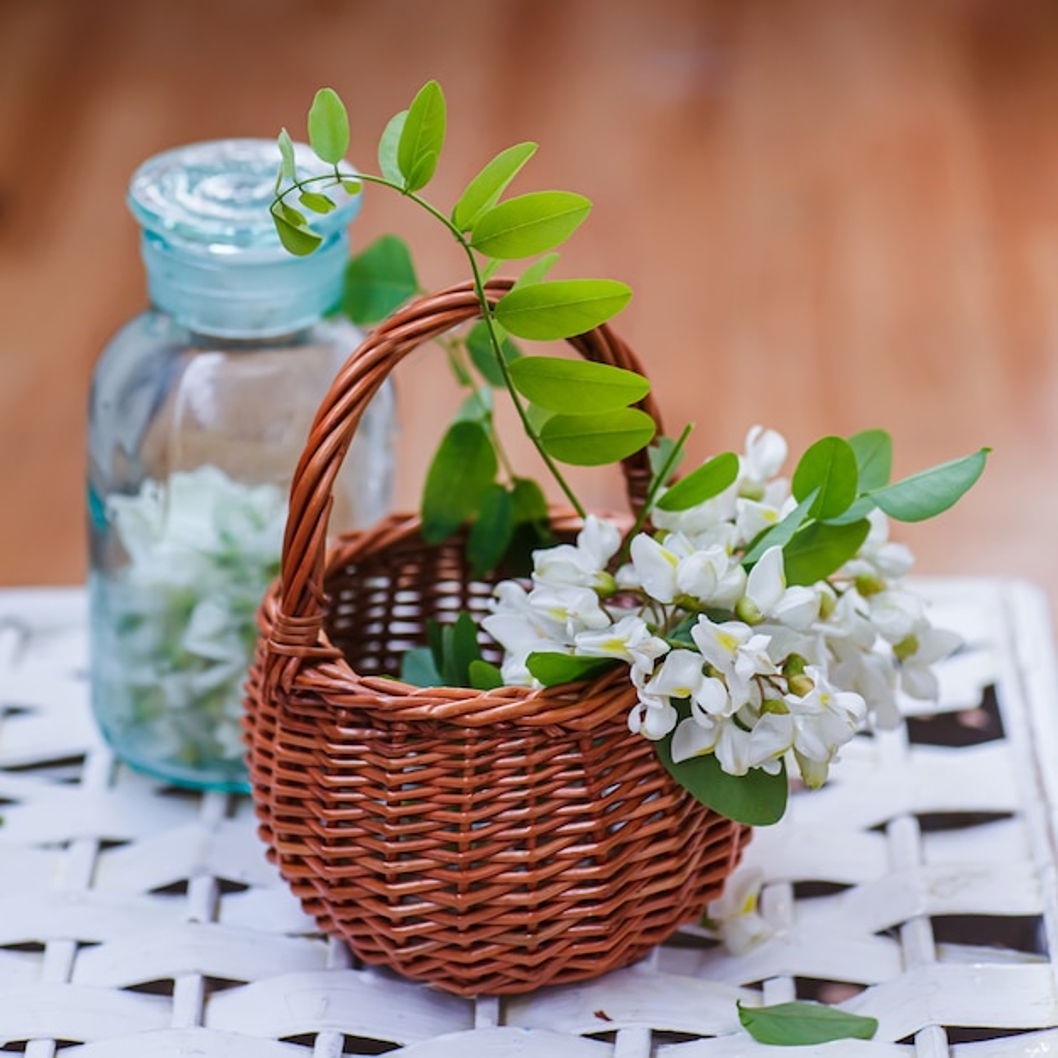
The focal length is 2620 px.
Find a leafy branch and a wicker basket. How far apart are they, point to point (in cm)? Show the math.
Leafy branch: at (501, 318), depth ~ 76.0 cm
Wicker basket: at (453, 764), depth ~ 74.2 cm
Gap in the image plane ~ 12.8 cm
Depth gap = 76.0 - 74.2 = 1.8 cm
Distance = sqrt(gap in the image plane**2 + depth gap**2) = sqrt(12.8**2 + 1.8**2) = 12.9 cm
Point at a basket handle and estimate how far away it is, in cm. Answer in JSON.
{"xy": [345, 425], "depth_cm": 73.9}
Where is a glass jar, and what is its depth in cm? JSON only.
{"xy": [210, 450], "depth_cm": 87.7}
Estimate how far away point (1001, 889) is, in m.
0.837
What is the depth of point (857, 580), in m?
0.799
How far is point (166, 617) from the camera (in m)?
0.876
